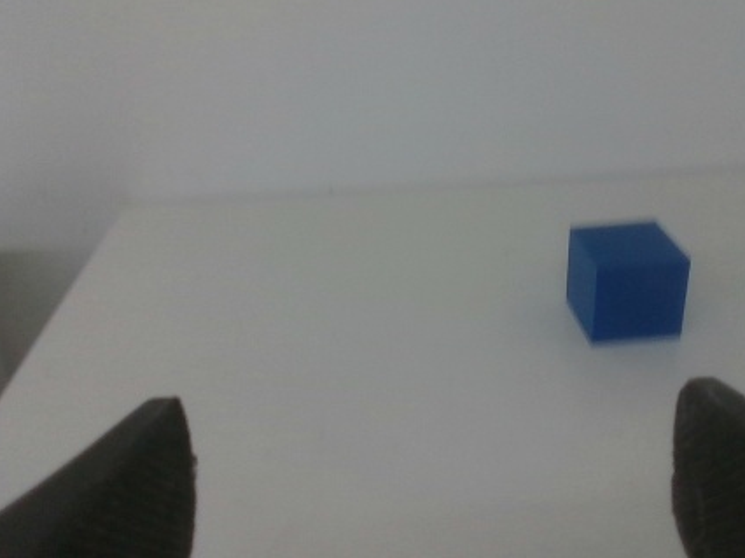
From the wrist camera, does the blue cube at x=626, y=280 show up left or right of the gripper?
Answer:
I'm going with right.
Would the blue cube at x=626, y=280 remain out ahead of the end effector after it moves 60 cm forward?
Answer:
nope
